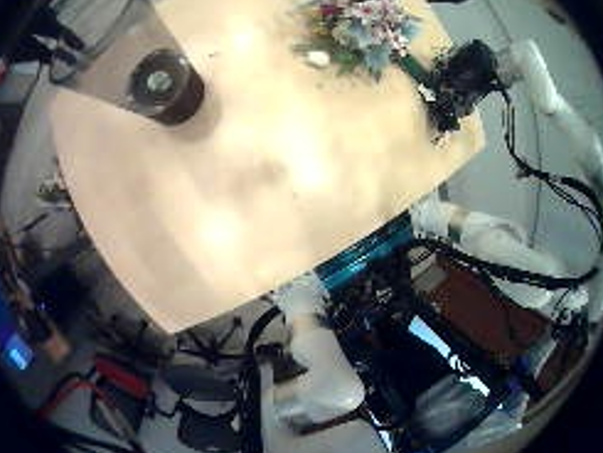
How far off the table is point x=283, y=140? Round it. 0 cm
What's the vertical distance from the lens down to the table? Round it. 36 cm
